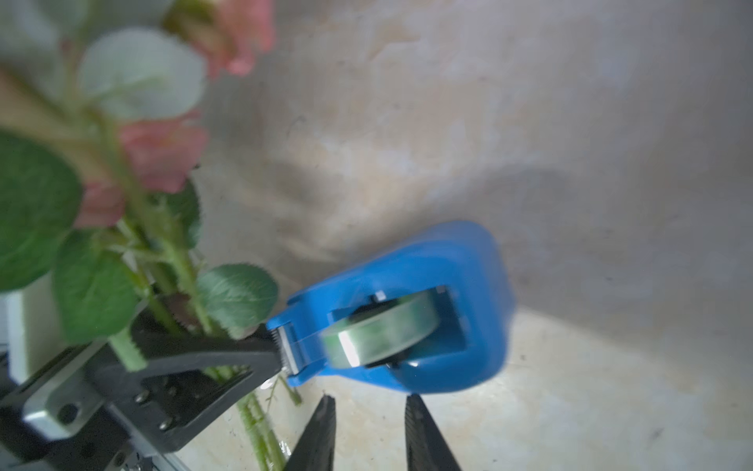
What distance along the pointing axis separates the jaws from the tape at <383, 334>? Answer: 0.7 centimeters
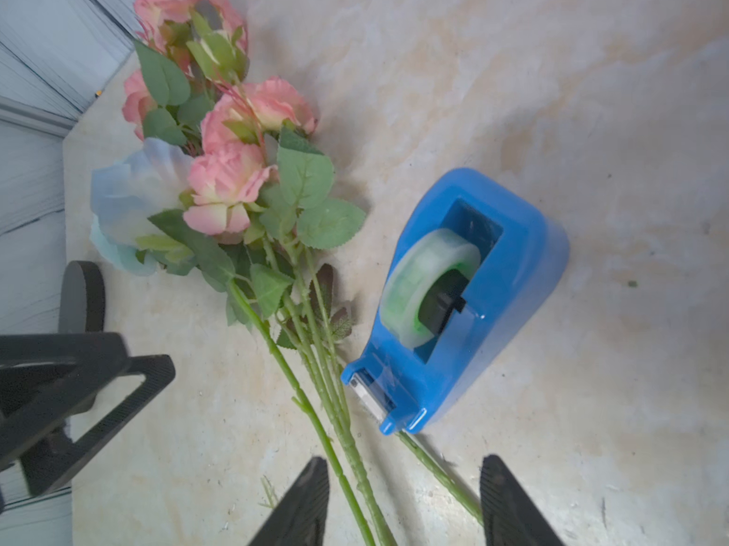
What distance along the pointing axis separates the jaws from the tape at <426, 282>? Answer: 4.1 centimeters
